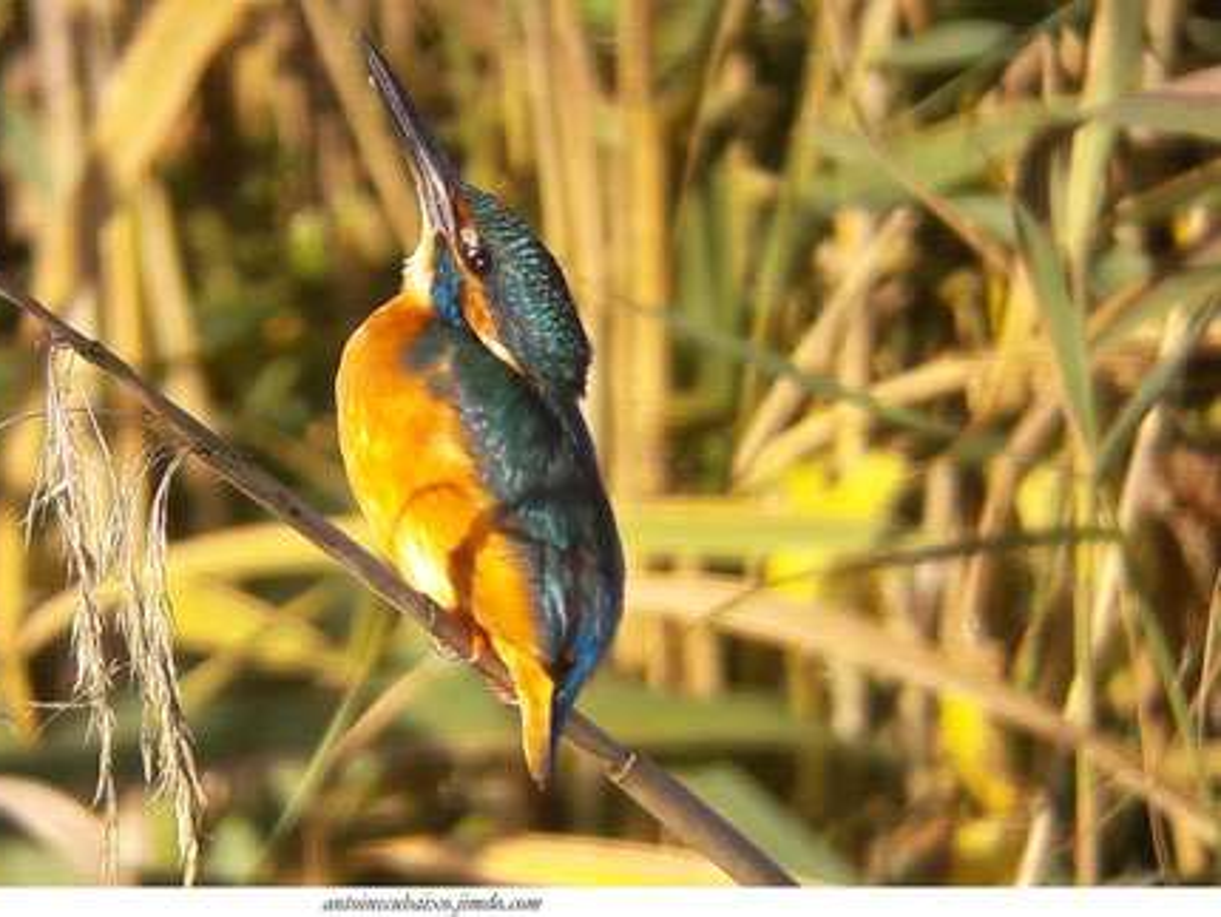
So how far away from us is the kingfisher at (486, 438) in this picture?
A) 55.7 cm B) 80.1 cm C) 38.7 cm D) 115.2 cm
A
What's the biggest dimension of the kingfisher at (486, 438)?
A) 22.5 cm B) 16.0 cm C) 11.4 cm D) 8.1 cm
B
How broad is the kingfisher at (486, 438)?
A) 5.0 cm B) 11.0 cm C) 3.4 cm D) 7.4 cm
A
